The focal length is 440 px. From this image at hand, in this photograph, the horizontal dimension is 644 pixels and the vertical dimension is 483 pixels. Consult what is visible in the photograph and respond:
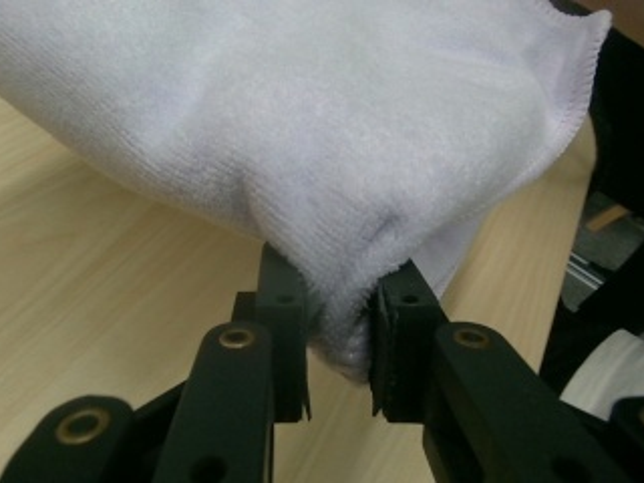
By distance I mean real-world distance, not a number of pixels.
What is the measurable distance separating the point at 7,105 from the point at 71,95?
0.19m

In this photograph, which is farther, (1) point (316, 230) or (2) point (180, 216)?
(2) point (180, 216)

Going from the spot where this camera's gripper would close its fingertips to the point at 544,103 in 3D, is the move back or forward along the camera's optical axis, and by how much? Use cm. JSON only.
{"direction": "forward", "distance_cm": 2.1}

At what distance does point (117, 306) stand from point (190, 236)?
0.05 metres

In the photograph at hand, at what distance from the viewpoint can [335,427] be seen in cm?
19.8

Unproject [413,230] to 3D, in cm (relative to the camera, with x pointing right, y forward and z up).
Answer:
(1.9, 9.2, 0.2)

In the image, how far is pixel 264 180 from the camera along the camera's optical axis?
0.09 m

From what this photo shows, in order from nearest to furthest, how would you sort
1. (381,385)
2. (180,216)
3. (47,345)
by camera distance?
1. (381,385)
2. (47,345)
3. (180,216)

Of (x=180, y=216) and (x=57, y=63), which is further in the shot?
(x=180, y=216)

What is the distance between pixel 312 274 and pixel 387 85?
0.168 ft

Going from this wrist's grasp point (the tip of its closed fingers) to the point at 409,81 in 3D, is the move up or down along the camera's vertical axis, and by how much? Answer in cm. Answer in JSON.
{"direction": "up", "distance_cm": 4.7}

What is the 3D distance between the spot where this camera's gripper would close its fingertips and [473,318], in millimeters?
172

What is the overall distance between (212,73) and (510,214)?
0.887ft

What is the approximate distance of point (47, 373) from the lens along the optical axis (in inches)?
6.69

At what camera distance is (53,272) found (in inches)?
7.55

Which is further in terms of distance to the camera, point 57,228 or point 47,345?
point 57,228

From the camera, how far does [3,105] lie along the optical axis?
23.0cm

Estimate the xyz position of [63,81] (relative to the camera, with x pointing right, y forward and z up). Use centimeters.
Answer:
(-5.6, 9.0, 3.5)

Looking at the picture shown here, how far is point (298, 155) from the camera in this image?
0.298 ft

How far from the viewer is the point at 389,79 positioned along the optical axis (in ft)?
0.36

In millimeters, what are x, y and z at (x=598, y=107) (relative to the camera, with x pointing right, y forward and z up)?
(263, 436, 128)

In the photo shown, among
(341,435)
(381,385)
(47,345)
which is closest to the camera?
(381,385)

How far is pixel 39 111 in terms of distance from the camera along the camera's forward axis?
9.4 centimetres

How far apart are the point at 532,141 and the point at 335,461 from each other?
149mm

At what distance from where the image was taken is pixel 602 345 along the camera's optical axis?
0.36m

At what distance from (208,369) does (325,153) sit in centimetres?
5.0

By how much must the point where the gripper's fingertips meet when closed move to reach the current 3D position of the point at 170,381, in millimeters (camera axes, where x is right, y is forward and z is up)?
(-67, 72, -55)
